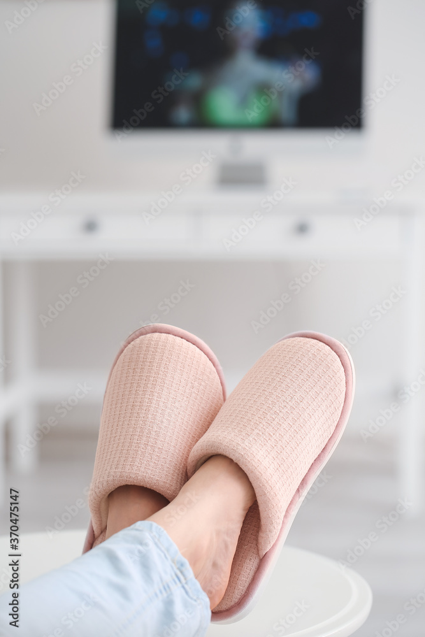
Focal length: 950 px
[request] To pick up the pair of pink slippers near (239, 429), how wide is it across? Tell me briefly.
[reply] Something like 20 centimetres.
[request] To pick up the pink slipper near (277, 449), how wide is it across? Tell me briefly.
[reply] The pink slipper near (277, 449): about 10 centimetres.
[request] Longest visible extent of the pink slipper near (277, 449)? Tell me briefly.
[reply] close to 25 centimetres
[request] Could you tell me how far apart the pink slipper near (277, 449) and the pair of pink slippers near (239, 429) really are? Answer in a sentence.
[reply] My estimate is 3 centimetres.
